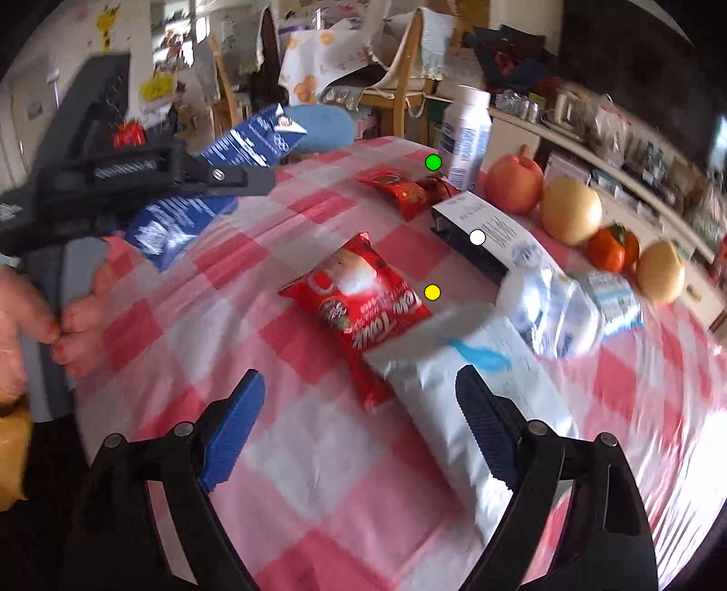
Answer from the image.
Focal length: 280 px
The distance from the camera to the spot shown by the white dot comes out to 0.216 m.
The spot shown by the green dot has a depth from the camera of 0.395 m.
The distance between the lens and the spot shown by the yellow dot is 0.211 m.
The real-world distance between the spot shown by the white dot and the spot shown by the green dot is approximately 0.243 m.
